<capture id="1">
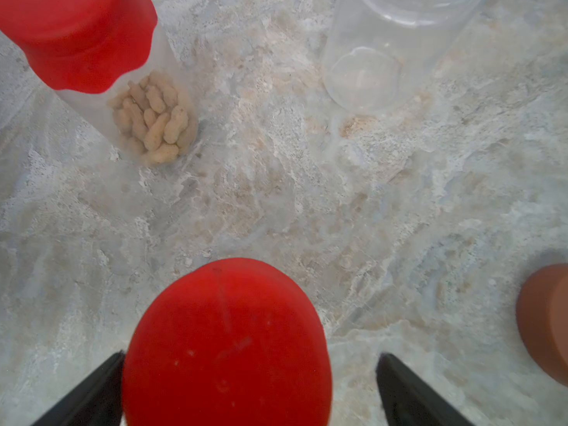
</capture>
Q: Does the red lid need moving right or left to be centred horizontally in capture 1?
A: right
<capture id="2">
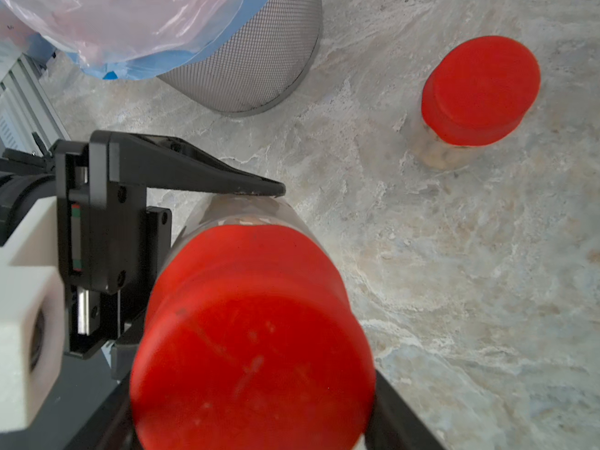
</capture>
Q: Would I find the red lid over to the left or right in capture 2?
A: right
